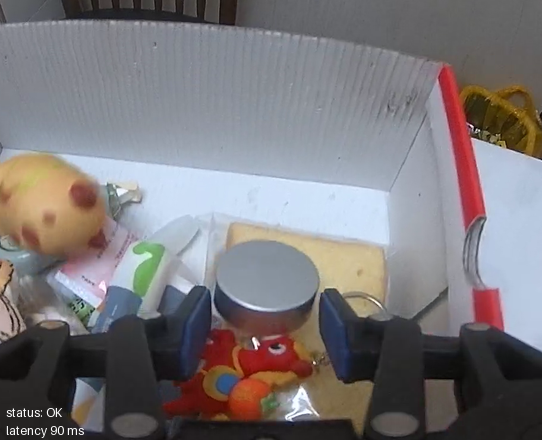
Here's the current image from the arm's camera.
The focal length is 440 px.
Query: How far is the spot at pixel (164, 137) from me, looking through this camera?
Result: 10 in
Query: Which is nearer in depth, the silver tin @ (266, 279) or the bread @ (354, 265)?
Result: the silver tin
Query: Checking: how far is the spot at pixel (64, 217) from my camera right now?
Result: 7 in
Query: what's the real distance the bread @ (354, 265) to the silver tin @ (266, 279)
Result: 3 in
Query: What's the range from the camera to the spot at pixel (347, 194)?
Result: 11 in
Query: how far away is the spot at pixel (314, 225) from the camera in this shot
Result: 11 in
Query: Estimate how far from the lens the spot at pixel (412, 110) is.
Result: 9 in
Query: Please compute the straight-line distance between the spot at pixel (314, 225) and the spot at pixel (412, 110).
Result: 4 in
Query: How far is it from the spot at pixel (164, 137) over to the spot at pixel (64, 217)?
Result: 4 in
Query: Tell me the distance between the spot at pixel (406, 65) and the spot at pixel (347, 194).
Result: 4 in
